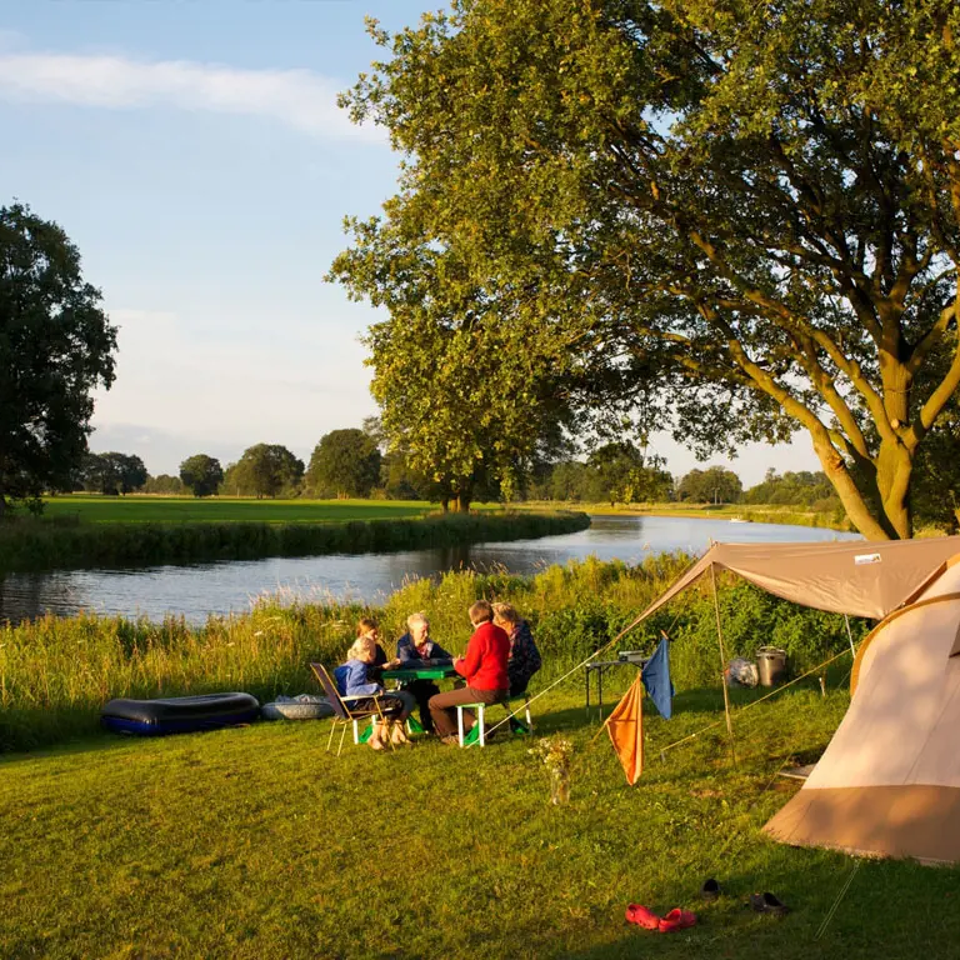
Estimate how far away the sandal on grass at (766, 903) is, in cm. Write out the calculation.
Edge pixels: (749, 904), (788, 907)
Actual size ≈ 20.9 cm
Apparent size = √((788 − 749)² + (907 − 904)²) = 39 px
Focal length ≈ 1060 px
Depth = focal length × actual size / apparent size = 1060 × 20.9 / 39 = 568.1 cm
